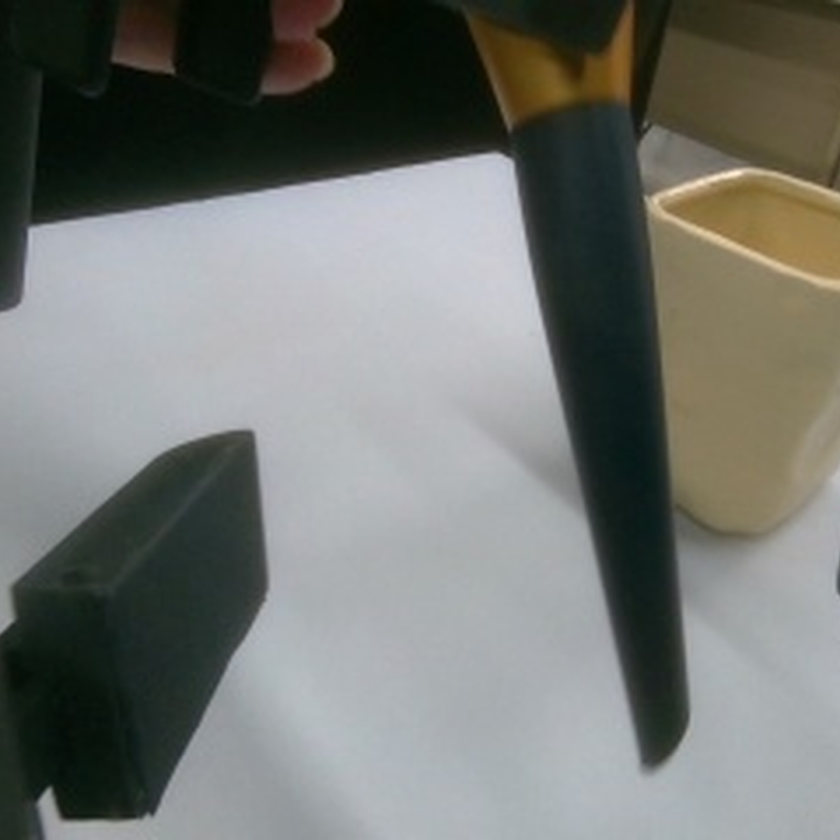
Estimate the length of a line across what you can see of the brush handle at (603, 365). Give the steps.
True size: about 9.4 cm
Endpoints: (569, 110), (656, 762)
Size in pixels = sqrt((656 - 569)^2 + (762 - 110)^2) = 658 px
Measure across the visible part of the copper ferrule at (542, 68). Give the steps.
True size: about 1.8 cm
Endpoints: (487, 72), (630, 62)
Size in pixels = sqrt((630 - 487)^2 + (72 - 62)^2) = 143 px
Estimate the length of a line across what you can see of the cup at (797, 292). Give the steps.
True size: about 11.7 cm
Endpoints: (787, 179), (816, 489)
Size in pixels = sqrt((816 - 787)^2 + (489 - 179)^2) = 311 px
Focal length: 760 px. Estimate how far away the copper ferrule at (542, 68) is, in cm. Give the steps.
Depth = focal length * true size / size in pixels = 760 * 1.8 / 143 = 9.6 cm
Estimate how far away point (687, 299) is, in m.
0.246
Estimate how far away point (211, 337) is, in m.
0.361
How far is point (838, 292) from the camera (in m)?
0.214
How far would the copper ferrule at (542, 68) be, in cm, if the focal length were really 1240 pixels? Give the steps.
Depth = focal length * true size / size in pixels = 1240 * 1.8 / 143 = 15.6 cm
